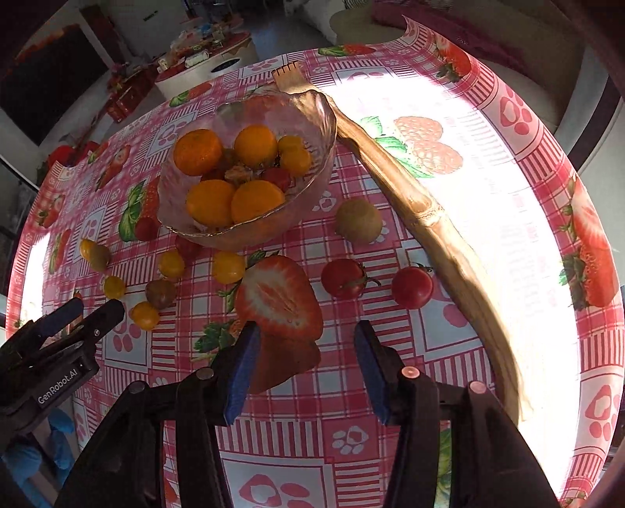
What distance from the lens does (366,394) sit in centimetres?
11.1

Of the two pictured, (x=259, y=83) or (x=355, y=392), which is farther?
(x=259, y=83)

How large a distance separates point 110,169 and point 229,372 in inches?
15.13

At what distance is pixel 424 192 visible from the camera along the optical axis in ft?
0.447

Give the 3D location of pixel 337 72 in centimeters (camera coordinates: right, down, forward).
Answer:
(3.8, -23.4, 21.8)

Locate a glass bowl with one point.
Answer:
(313, 117)

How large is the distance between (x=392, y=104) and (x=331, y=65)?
12.1cm

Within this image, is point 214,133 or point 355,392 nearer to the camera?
point 355,392

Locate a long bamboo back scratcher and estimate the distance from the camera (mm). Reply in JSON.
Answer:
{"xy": [422, 211], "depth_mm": 132}

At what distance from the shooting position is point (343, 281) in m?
0.119

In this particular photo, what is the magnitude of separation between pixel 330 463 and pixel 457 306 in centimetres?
11.3

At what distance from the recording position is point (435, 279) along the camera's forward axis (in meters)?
0.125

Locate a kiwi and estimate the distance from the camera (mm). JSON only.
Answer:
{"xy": [359, 221], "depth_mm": 126}

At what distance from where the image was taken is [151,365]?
0.456 feet

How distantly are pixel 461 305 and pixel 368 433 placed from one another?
0.283 ft

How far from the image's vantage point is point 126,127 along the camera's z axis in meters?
0.304

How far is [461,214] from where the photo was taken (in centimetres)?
13.3

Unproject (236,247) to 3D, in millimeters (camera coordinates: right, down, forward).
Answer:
(-40, -11, 132)

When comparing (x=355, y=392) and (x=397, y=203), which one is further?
(x=397, y=203)

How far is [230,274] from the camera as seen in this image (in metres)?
0.138
